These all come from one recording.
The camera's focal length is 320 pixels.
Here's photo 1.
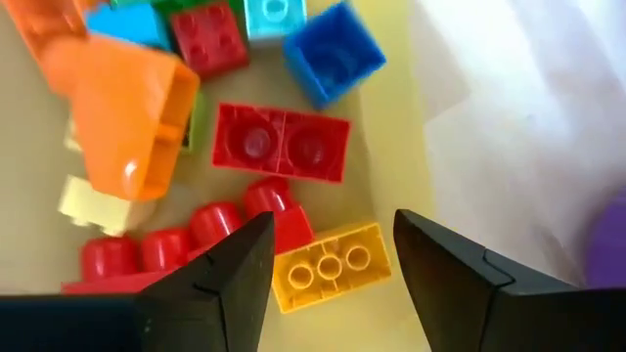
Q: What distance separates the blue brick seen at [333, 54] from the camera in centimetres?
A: 16.3
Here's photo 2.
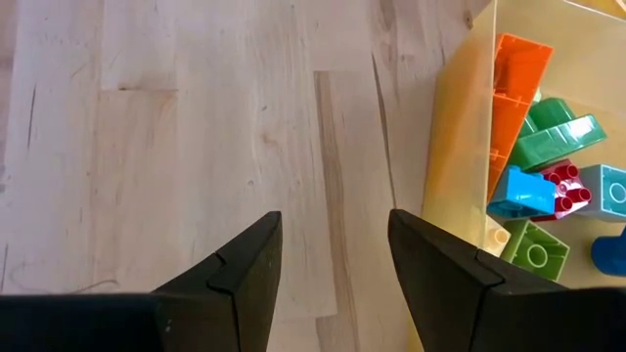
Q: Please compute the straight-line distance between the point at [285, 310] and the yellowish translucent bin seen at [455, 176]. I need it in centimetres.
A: 12.1
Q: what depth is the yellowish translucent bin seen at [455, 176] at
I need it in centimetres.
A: 17.3
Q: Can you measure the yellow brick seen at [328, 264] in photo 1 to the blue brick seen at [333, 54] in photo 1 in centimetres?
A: 10.9
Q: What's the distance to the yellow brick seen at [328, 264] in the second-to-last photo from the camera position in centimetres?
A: 16.9
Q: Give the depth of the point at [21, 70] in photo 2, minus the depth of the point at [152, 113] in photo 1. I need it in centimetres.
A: 5.5
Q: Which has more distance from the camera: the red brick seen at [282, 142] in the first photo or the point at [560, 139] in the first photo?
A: point at [560, 139] in the first photo
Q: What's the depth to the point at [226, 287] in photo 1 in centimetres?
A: 6.2
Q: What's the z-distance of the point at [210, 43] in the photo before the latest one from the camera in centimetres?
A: 16.3
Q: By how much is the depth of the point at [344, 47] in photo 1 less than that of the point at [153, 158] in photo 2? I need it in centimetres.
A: 2.7
